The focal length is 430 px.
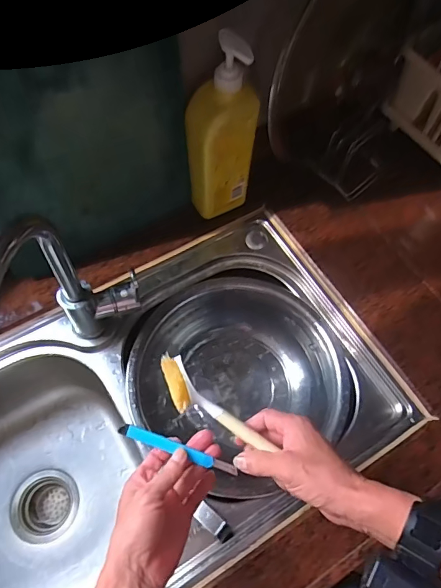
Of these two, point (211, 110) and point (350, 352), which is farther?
point (350, 352)

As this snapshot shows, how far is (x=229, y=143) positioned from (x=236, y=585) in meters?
0.551

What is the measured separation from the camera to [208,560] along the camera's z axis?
0.522 meters

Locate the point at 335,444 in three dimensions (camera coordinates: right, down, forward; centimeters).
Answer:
(16.0, 21.0, 59.9)

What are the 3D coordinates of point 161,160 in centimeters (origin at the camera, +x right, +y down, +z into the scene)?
(-8.8, -20.0, 64.2)

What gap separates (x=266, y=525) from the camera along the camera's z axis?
1.767ft

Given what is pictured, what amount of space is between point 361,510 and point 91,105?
518mm

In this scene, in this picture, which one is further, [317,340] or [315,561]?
[317,340]

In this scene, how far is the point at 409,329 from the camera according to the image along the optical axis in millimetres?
643

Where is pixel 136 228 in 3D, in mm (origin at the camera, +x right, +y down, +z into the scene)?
(-143, -111, 728)

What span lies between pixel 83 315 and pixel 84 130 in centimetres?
23.8

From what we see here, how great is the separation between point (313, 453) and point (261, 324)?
1.070 feet

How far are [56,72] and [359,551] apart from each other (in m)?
0.641

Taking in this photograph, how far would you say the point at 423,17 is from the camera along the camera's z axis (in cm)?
68.6

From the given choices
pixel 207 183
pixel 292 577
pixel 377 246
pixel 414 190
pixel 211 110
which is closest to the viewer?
pixel 292 577

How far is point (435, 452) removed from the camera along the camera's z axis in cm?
56.7

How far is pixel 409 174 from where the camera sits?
818 mm

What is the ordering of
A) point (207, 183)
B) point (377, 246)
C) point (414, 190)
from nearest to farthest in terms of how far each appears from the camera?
point (207, 183)
point (377, 246)
point (414, 190)

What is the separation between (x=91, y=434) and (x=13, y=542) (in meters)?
0.195

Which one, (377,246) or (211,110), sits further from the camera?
(377,246)

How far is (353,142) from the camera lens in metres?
0.715

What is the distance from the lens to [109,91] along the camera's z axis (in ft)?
1.667

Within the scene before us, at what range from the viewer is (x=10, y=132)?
0.481 metres
